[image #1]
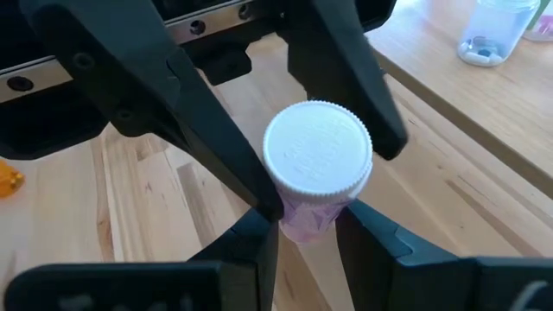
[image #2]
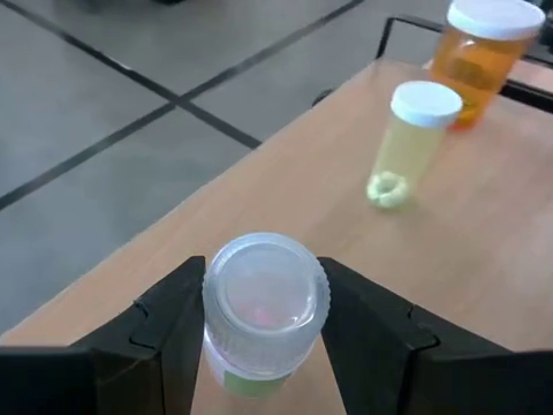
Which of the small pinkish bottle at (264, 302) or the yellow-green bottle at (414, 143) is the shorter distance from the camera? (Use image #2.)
The small pinkish bottle.

